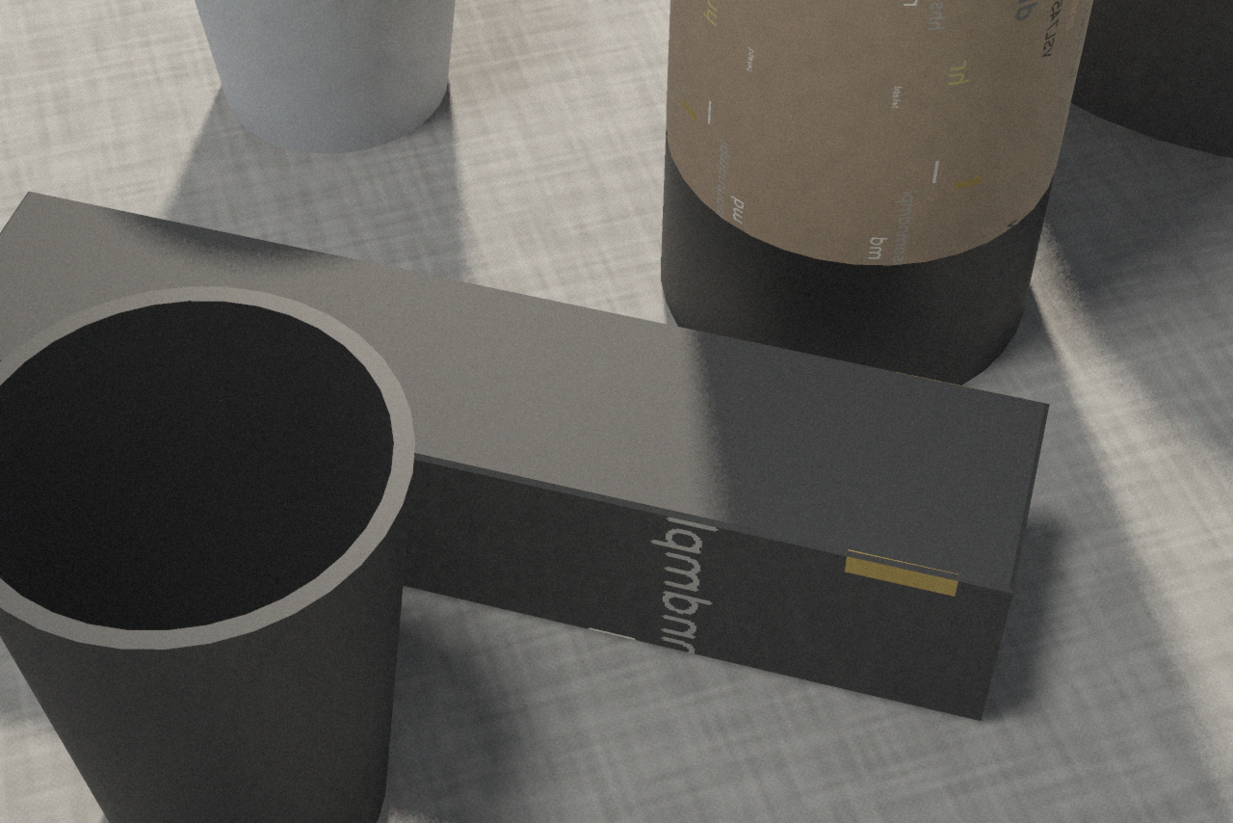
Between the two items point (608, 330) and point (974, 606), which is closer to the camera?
point (974, 606)

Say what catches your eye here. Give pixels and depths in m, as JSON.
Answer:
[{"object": "box", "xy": [637, 461], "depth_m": 0.363}]

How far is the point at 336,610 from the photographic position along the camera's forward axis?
29.0cm

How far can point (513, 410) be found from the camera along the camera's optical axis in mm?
370

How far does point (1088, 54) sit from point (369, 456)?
0.223m

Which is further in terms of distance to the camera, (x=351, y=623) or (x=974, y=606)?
(x=974, y=606)

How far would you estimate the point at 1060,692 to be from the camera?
38.0 centimetres

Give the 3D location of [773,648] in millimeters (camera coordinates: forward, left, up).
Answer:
(375, -27, -41)

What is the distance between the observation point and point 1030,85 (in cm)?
37.1

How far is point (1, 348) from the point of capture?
1.241 ft

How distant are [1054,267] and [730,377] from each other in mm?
106

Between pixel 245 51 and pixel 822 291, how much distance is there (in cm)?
13.7

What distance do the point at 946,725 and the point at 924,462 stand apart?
4.8cm

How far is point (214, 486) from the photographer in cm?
34.5

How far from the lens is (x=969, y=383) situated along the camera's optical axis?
0.428 m

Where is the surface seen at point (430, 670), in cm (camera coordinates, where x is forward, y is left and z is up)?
(38.1, 3.3, -4.6)

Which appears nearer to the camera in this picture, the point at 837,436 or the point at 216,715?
the point at 216,715

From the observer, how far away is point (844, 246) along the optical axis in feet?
1.279
